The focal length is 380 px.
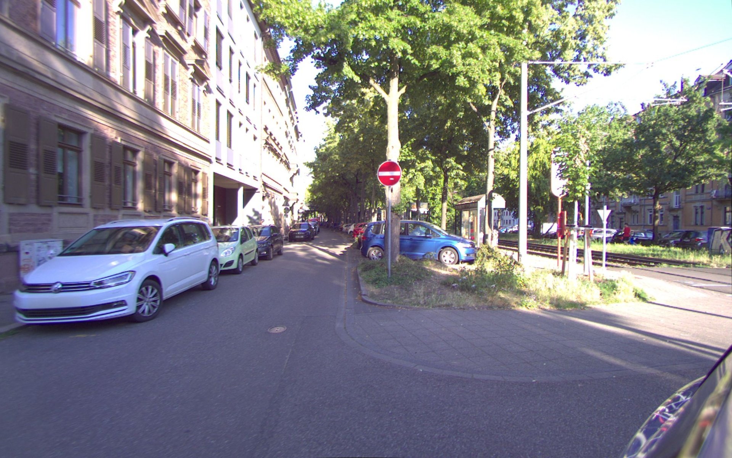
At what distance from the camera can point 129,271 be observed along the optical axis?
5.82 m

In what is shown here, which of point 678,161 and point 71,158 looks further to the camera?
point 678,161

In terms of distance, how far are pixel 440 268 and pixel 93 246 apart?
8027 mm

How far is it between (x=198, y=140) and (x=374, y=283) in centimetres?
1343

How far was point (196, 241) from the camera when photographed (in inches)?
322

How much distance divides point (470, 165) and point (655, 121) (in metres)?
17.1

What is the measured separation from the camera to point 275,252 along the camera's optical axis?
64.2ft

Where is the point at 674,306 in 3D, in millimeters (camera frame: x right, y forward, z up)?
(5971, 7216, -1499)

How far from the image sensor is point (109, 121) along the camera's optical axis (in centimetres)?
1139

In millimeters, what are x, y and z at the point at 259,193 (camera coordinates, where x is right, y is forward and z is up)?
(-8352, 31132, 2441)

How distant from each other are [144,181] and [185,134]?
14.2 feet

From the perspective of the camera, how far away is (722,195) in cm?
4064

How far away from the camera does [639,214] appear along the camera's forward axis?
184 feet

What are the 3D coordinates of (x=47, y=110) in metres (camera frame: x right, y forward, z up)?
(-7.48, 9.03, 2.62)

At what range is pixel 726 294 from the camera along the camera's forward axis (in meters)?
8.37

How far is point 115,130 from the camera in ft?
38.4

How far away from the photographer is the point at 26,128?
831 cm

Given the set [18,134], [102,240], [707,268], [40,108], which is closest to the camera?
[102,240]

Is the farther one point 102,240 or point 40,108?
point 40,108

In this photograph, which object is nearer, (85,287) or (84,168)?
(85,287)

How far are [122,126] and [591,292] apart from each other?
1372cm

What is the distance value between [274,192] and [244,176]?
39.8 ft

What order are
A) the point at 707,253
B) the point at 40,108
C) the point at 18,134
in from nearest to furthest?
1. the point at 18,134
2. the point at 40,108
3. the point at 707,253
